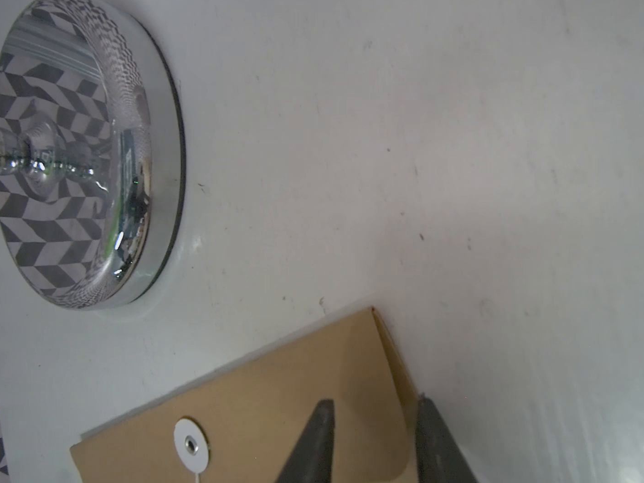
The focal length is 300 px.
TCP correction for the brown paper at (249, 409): 5.0 centimeters to the left / 4.0 centimeters down
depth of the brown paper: 13.7 centimeters
